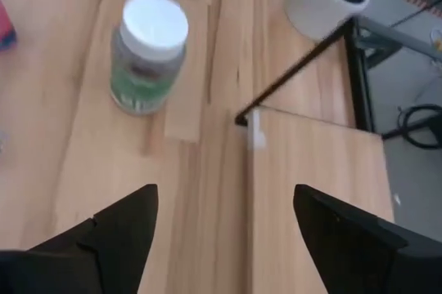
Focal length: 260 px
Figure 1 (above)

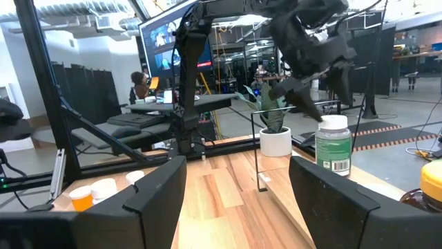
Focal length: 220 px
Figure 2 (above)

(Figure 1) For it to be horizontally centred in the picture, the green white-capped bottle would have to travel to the right.
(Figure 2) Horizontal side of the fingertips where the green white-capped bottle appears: right
